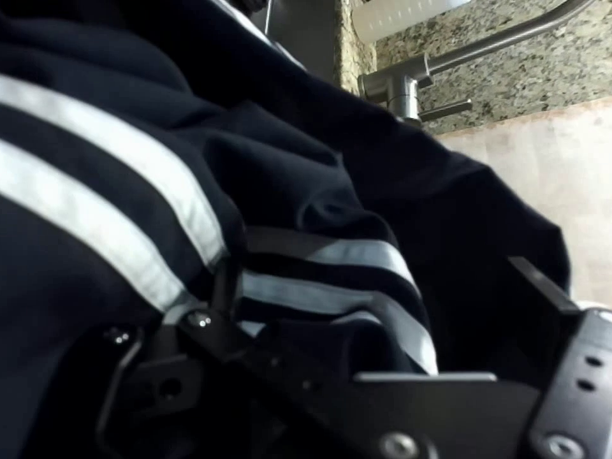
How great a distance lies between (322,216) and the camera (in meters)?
0.16

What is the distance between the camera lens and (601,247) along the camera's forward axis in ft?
1.66

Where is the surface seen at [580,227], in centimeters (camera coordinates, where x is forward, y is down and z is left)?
(52.0, -0.2, -29.6)

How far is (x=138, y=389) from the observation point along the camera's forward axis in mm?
95

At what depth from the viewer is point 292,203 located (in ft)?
0.51

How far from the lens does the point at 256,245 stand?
0.15 meters

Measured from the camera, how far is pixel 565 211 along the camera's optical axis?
1.745 feet

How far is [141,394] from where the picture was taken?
0.10 metres

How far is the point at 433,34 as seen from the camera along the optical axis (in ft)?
2.54

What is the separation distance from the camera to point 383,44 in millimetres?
820
